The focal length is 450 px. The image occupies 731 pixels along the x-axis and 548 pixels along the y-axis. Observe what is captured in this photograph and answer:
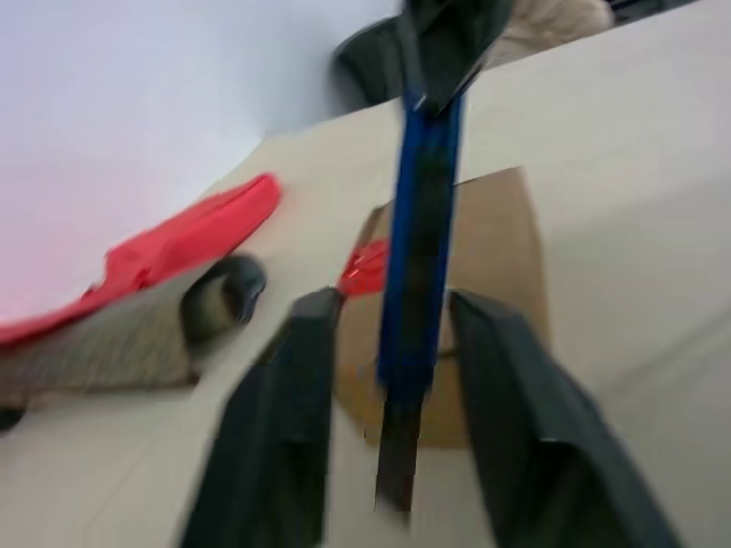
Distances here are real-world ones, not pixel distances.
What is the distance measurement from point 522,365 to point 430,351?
2.9cm

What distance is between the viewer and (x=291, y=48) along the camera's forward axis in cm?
91.1

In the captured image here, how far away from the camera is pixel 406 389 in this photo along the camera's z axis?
0.304 feet

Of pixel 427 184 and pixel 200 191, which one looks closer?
pixel 427 184

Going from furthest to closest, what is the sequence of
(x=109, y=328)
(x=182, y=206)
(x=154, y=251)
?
(x=182, y=206)
(x=154, y=251)
(x=109, y=328)

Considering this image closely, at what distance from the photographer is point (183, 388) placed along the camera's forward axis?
0.321 meters

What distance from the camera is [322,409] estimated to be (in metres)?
0.065

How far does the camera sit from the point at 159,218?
2.279 feet

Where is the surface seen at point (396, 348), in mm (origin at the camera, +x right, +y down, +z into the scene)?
(8, 15, 95)

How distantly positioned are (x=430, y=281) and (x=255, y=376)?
0.044 m

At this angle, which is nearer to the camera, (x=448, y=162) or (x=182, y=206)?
(x=448, y=162)

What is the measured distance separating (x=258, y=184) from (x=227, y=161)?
0.295 metres

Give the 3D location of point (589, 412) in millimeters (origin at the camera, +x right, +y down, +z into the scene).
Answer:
(32, 19, 62)

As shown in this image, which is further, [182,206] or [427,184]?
[182,206]

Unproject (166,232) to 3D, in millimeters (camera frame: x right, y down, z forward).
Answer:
(-252, -58, 584)

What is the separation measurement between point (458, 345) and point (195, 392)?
0.264m

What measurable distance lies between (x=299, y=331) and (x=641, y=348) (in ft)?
0.586

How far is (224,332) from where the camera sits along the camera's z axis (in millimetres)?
365

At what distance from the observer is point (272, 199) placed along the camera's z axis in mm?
540

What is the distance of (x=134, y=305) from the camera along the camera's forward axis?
0.373 m

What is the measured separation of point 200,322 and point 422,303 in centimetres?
29.3

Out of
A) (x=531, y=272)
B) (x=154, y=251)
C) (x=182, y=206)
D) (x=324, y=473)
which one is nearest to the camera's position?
(x=324, y=473)

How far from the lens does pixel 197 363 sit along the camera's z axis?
1.124 feet
